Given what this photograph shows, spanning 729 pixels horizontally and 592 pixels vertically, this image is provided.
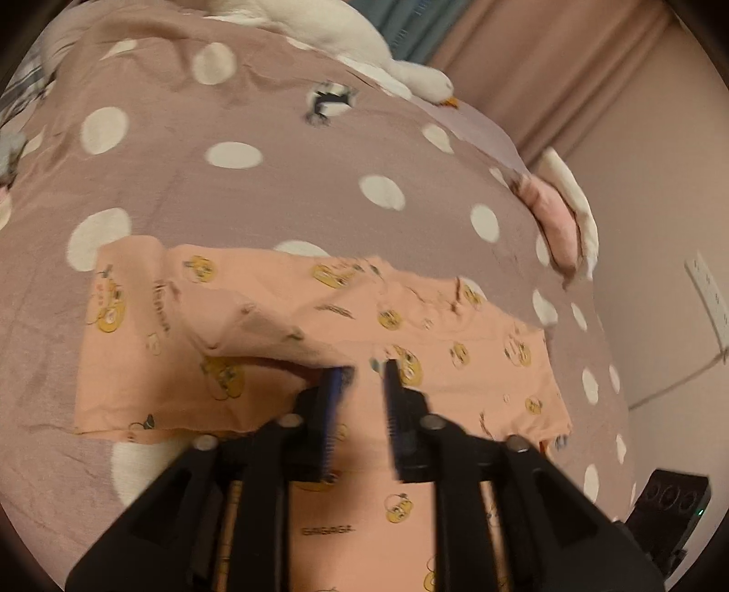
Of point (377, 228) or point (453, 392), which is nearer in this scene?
point (453, 392)

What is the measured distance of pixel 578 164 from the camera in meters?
1.045

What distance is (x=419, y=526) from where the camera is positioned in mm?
148

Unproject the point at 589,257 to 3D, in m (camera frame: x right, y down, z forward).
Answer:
(0.485, -0.087, 0.456)

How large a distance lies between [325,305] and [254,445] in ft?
0.514

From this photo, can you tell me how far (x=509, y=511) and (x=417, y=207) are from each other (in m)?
0.385

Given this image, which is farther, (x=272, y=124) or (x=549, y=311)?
(x=549, y=311)

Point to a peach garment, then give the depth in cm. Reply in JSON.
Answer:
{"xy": [409, 319], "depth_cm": 25.2}

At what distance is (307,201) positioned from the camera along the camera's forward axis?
11.52 inches

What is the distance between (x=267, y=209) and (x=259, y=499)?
26.1 centimetres

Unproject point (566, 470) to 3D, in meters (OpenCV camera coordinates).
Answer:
(0.258, 0.222, 0.236)

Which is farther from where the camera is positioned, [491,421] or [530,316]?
[530,316]

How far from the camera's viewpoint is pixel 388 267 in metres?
0.280

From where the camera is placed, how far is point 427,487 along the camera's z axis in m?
0.170

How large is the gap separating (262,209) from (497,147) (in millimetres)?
870

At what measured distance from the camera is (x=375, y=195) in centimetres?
35.5

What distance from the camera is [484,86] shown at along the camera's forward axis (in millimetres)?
910

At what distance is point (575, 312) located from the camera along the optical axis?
0.500 meters
